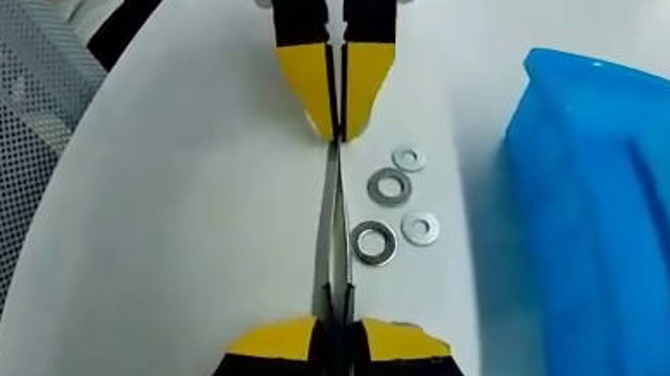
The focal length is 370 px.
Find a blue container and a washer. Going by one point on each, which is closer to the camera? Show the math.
Blue container: pixel (648, 276), depth ≈ 12.9 cm
Washer: pixel (380, 175), depth ≈ 16.3 cm
Depths: 12.9 < 16.3
Answer: blue container
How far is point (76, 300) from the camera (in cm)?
11.6
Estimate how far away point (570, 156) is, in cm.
11.4
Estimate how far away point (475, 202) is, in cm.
15.7
